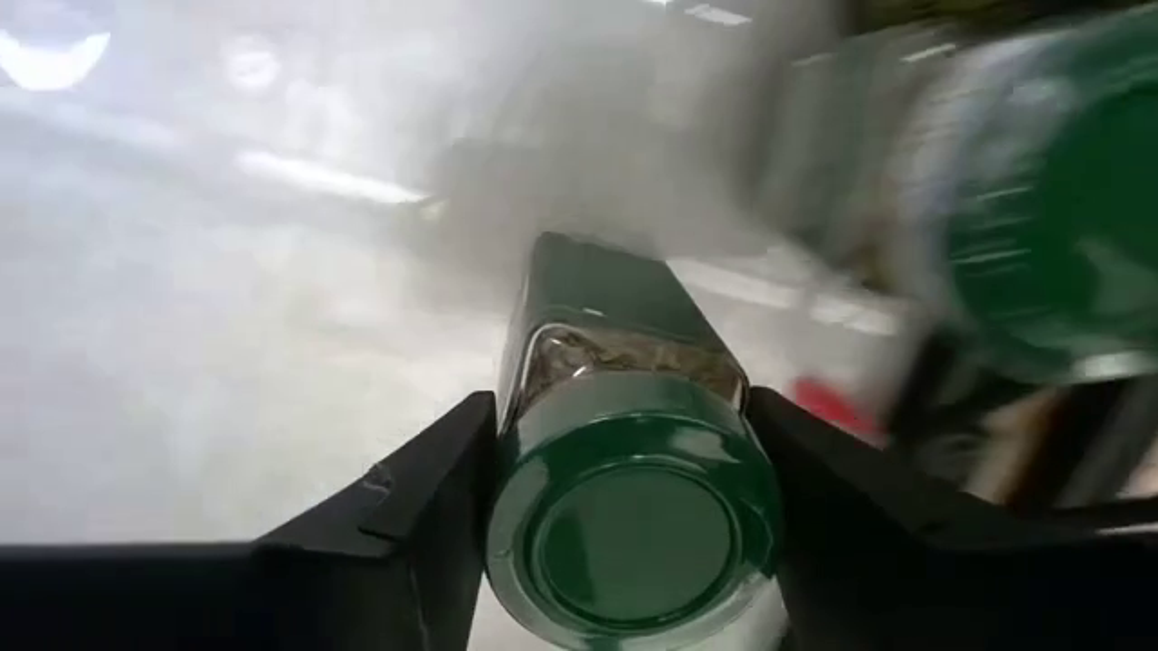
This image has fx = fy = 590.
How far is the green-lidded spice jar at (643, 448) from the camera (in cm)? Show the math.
Physical size ~ 3.9 cm
Edge pixels: (502, 435), (768, 461)
Apparent size = sqrt((768 - 502)**2 + (461 - 435)**2) = 267 px
Distance from the camera = focal length * physical size / apparent size = 590 * 3.9 / 267 = 8.6 cm
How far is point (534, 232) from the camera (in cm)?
17.9
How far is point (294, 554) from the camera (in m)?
0.04
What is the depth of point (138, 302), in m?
0.19
